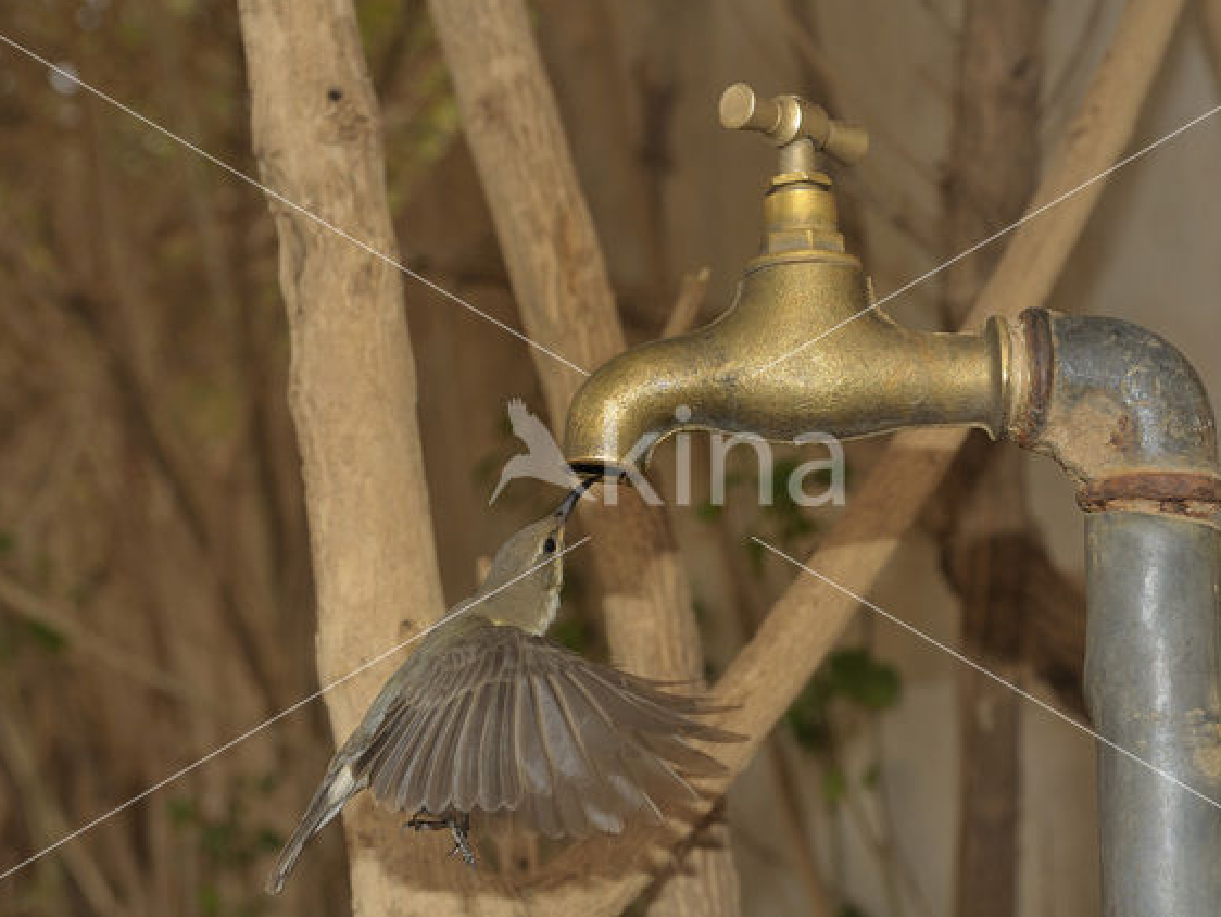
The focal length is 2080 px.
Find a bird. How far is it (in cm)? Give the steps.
Pixel: (518, 722)
Opposite edges: (331, 761), (722, 709)
Size in pixels = sqrt((722 - 331)^2 + (761 - 709)^2) = 394 px
Physical size ≈ 7.6 cm
Distance = focal length * physical size / size in pixels = 2080 * 7.6 / 394 = 40.1 cm
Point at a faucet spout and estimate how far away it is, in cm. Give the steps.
Pixel: (787, 372)
Opposite edges: (574, 398), (1004, 342)
Size in pixels = sqrt((1004 - 574)^2 + (398 - 342)^2) = 434 px
Physical size ≈ 8.4 cm
Distance = focal length * physical size / size in pixels = 2080 * 8.4 / 434 = 40.3 cm
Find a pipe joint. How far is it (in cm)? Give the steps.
Pixel: (1115, 413)
Opposite edges: (1013, 324), (1219, 507)
Size in pixels = sqrt((1219 - 1013)^2 + (507 - 324)^2) = 276 px
Physical size ≈ 5.2 cm
Distance = focal length * physical size / size in pixels = 2080 * 5.2 / 276 = 39.2 cm
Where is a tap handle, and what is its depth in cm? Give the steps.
Pixel: (791, 122)
Opposite edges: (720, 98), (867, 146)
Size in pixels = sqrt((867 - 720)^2 + (146 - 98)^2) = 155 px
Physical size ≈ 3.0 cm
Distance = focal length * physical size / size in pixels = 2080 * 3.0 / 155 = 40.3 cm
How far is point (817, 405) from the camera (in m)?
0.40
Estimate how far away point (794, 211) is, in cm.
40.3
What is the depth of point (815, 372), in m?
0.40
